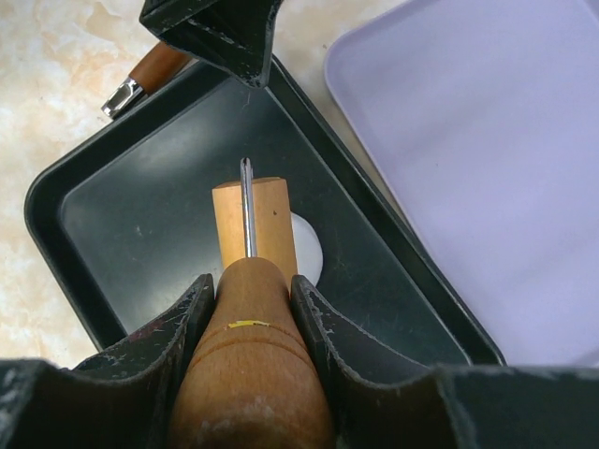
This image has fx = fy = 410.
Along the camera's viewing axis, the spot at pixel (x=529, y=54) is 34 cm out.
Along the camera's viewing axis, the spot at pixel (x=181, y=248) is 32 cm out.
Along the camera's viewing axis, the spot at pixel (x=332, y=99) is 34 cm out.
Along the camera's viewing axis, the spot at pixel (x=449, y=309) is 31 cm out.
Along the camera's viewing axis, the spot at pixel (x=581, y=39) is 34 cm out.
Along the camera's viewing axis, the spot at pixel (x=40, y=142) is 34 cm out.
